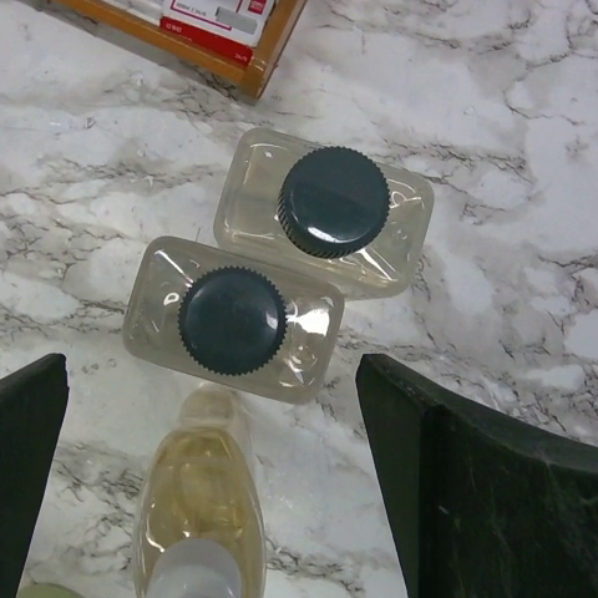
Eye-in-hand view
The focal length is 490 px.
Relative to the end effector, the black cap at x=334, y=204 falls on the right.
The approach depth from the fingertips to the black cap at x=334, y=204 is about 0.04 m.
